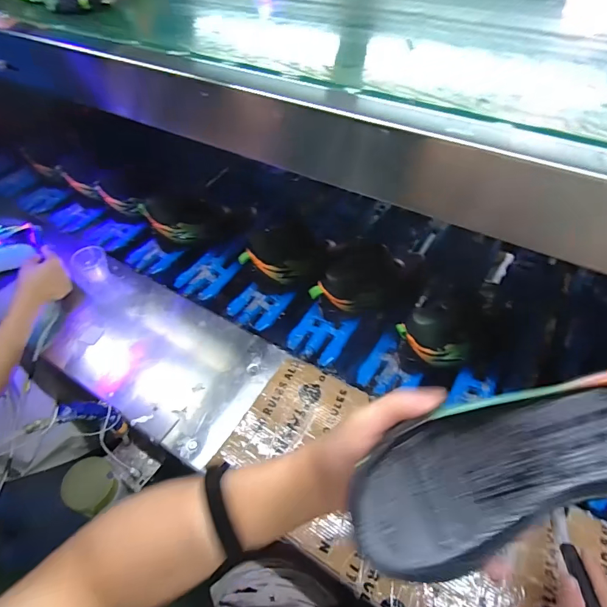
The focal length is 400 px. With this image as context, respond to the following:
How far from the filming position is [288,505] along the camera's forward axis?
315 mm

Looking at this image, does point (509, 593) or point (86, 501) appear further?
point (86, 501)

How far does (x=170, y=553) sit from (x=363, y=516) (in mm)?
166

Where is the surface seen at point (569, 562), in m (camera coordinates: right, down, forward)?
(0.286, 0.284, 0.444)

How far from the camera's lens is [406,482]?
11.17 inches

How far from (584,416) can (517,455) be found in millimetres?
51

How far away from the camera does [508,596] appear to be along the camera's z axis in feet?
1.514

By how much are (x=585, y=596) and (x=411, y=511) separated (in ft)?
0.950

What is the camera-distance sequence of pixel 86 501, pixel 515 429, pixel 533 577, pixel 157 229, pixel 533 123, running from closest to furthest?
pixel 515 429 < pixel 533 123 < pixel 533 577 < pixel 86 501 < pixel 157 229

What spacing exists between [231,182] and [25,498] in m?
0.950

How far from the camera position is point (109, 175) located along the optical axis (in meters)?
0.856

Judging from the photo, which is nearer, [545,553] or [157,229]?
[545,553]

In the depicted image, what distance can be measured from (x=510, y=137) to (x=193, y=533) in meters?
0.421

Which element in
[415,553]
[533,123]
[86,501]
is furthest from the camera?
[86,501]

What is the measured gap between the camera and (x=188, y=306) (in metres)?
0.735

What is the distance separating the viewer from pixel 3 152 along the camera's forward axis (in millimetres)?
1041

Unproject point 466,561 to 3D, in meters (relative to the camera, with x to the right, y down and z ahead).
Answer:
(0.105, 0.170, 0.262)

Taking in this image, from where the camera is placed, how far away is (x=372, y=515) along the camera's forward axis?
0.266 meters

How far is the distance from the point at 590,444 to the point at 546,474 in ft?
0.117

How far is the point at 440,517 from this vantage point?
0.904 feet

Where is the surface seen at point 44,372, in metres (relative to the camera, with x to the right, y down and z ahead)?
(-0.510, 0.138, 0.736)

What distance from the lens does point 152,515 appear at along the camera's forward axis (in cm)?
32.1
